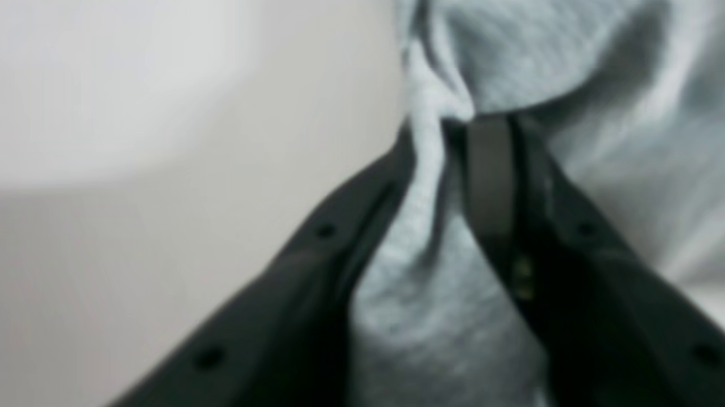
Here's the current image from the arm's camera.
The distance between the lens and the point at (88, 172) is 0.169 m.
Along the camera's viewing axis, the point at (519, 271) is 0.095 m out.
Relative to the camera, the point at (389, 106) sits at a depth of 0.134 m.
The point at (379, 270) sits 0.086 m from the camera.
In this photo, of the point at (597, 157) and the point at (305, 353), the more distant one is the point at (597, 157).
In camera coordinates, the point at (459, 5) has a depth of 0.108 m.
